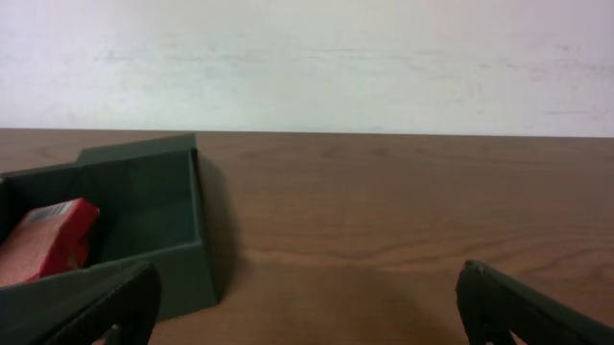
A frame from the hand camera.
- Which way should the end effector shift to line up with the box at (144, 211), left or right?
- Left
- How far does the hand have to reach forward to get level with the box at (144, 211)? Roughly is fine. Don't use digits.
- Ten inches
